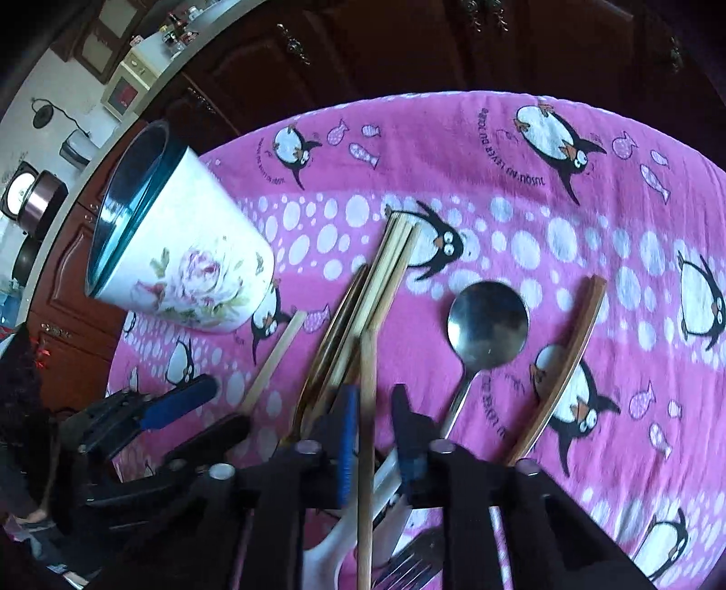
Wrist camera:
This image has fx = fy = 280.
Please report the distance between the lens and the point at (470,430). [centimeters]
Looks like 11.5 centimeters.
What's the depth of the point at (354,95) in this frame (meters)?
It's 0.519 meters away.
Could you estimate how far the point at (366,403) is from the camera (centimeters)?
Estimated at 12.2 centimeters.
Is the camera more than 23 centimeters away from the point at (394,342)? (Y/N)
N.
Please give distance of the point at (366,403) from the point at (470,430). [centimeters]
My estimate is 4.9 centimeters.
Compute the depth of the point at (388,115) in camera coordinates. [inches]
About 5.8 inches from the camera.
